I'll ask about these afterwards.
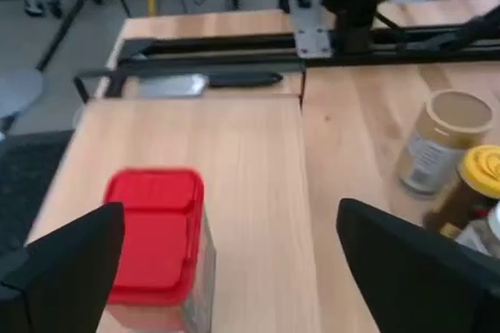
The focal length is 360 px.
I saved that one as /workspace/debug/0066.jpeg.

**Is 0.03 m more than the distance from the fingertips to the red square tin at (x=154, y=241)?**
no

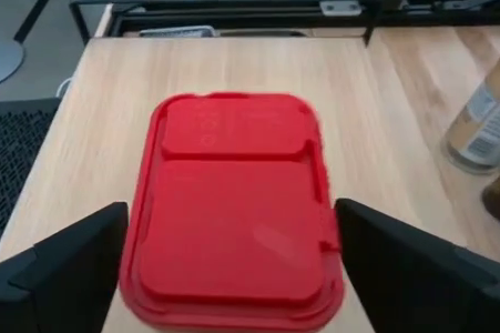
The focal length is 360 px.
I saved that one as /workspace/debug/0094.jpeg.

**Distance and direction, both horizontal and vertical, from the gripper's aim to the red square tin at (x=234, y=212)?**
0.003 m to the left, 0.015 m up

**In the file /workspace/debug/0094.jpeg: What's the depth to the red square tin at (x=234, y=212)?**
roughly 0.082 m

